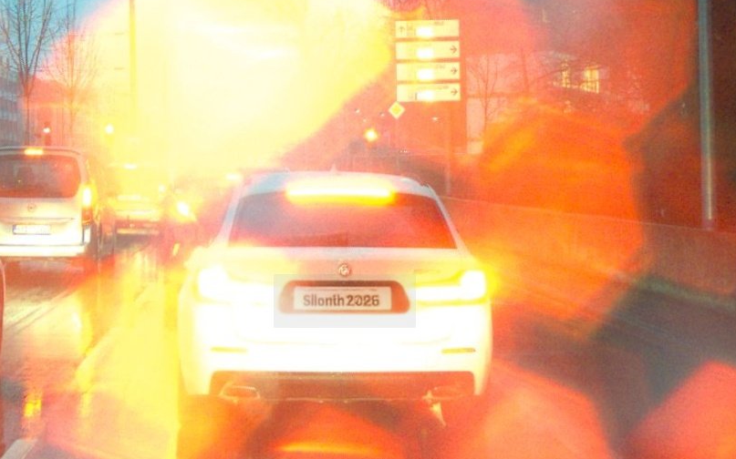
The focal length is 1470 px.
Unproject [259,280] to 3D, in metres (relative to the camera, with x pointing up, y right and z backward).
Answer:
(-0.26, -0.58, -7.80)

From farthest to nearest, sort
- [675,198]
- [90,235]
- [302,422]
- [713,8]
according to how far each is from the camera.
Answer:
[675,198] > [90,235] > [713,8] > [302,422]

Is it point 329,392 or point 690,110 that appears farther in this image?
point 690,110

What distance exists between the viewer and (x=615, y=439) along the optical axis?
8024mm

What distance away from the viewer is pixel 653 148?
23.4 metres

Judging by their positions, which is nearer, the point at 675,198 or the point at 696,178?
the point at 696,178

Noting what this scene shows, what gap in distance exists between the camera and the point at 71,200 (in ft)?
66.5

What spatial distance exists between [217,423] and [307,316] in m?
0.72

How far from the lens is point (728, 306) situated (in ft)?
49.1

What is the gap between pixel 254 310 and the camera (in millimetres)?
7787

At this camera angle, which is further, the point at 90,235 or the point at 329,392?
the point at 90,235

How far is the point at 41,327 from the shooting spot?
20201 mm

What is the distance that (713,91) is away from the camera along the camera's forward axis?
687 inches

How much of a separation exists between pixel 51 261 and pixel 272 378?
13096mm

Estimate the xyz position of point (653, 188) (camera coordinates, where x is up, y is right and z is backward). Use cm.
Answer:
(62, 451, -2358)

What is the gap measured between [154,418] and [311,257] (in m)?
1.16

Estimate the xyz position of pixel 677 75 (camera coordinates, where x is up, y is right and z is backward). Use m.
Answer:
(2.10, 4.36, -21.06)

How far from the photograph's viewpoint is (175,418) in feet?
25.5

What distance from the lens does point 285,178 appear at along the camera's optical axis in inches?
326

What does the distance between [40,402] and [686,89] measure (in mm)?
9707

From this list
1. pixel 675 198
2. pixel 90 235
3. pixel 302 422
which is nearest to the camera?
pixel 302 422

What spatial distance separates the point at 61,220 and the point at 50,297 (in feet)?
3.35

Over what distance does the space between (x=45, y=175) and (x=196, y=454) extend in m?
13.1
